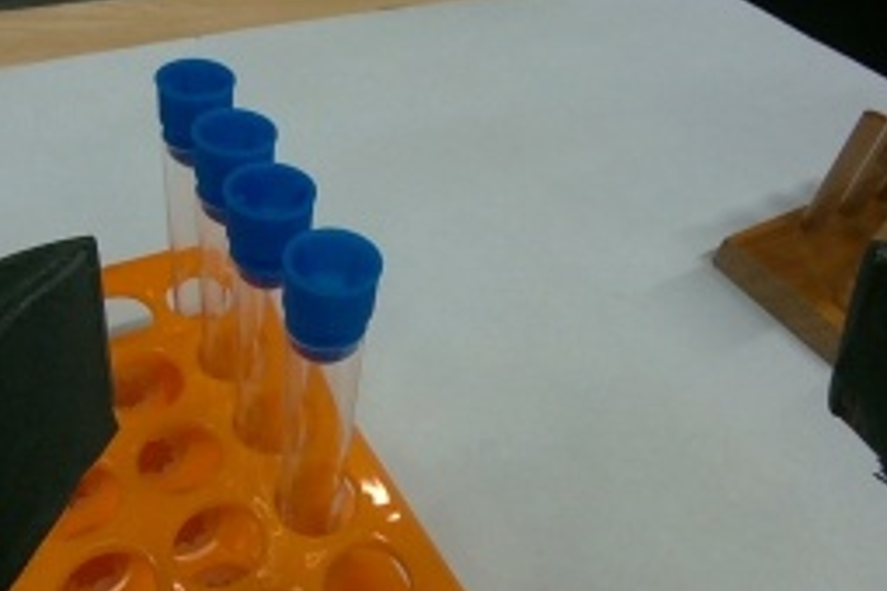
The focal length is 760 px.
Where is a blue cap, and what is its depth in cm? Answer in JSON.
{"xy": [332, 258], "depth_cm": 12.8}
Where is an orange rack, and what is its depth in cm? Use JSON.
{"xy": [172, 571], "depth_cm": 15.0}
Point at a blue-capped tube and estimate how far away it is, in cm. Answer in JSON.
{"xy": [193, 81], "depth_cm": 15.9}
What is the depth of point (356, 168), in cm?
33.8
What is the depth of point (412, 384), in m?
0.25
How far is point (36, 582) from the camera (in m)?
0.14
